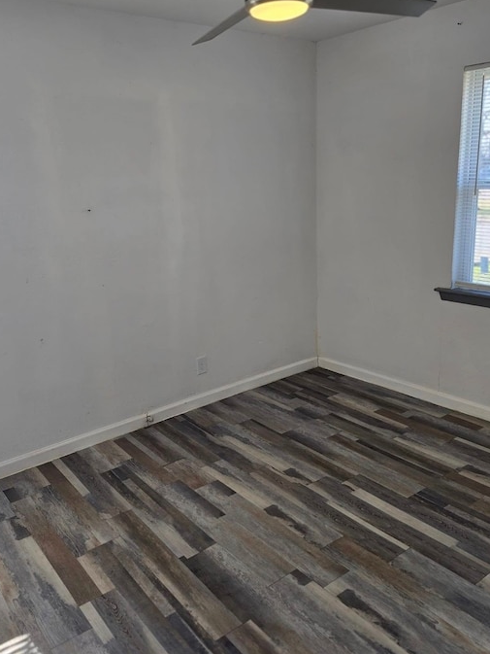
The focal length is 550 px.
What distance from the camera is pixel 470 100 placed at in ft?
10.5

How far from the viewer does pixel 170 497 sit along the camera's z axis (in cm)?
280

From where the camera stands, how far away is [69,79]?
113 inches

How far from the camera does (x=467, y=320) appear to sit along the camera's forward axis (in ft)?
11.4

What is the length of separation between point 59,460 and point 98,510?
621mm

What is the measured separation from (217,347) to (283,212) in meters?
1.12

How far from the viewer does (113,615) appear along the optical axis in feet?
6.80

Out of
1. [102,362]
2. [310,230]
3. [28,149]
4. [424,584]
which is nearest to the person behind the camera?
[424,584]

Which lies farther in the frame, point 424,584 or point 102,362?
point 102,362

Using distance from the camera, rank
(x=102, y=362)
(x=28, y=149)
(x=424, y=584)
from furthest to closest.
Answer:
(x=102, y=362) → (x=28, y=149) → (x=424, y=584)

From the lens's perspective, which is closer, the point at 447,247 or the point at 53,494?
the point at 53,494

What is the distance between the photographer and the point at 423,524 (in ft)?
8.32

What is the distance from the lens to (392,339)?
13.0ft

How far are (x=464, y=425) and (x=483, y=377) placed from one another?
1.05ft

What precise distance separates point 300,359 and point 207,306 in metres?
1.06

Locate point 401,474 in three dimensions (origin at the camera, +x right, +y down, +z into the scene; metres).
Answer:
(0.82, 0.77, 2.93)

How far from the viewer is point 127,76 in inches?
121

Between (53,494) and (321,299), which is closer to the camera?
(53,494)

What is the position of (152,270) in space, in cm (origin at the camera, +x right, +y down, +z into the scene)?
(-58, -36, 342)

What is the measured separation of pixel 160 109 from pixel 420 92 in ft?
5.39

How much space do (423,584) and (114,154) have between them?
2.64m

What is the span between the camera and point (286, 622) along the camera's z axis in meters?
2.03

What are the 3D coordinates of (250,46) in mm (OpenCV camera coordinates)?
(39, -1890, 3584)
